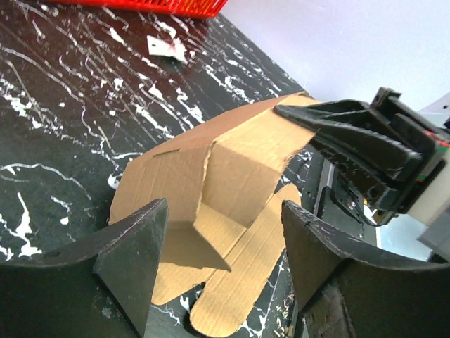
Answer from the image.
the paper box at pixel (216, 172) offset left or right of the fingertips: left by 0.005 metres
forward fingertip travel left to the paper box: 0.032 metres
